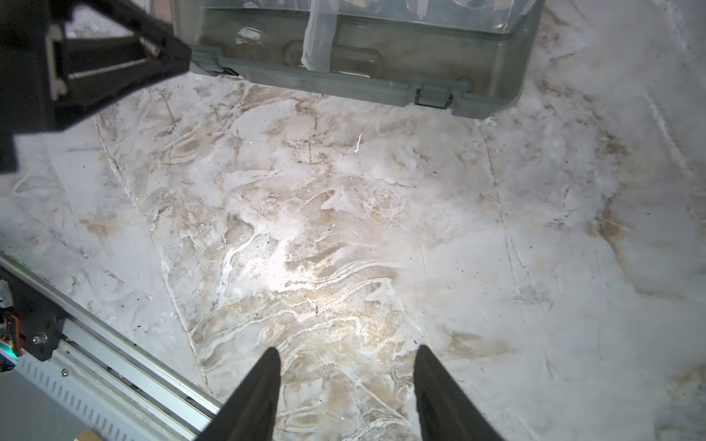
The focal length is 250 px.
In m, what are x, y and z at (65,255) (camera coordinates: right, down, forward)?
(-0.356, 0.043, 0.311)

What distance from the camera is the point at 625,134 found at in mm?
192

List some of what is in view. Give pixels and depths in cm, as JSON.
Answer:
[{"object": "table", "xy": [344, 229], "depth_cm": 24.0}]

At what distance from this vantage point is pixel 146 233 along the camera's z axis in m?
0.285

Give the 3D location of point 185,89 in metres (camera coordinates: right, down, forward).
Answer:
(-0.171, -0.129, 0.262)

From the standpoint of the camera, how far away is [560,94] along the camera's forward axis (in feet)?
0.653

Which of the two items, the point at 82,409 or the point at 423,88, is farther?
the point at 82,409

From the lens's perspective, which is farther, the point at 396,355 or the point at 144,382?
the point at 144,382

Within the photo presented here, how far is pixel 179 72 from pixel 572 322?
34.1 cm

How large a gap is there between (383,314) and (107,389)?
360mm

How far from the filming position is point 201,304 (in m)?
0.277

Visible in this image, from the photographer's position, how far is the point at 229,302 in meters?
0.270

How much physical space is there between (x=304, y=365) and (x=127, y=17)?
0.278 meters

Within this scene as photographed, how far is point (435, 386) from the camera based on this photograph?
0.240 ft

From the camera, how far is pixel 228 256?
0.266 metres

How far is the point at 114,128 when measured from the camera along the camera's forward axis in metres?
0.283

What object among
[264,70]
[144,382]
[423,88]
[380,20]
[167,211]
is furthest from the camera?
[144,382]

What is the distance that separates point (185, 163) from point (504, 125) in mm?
314
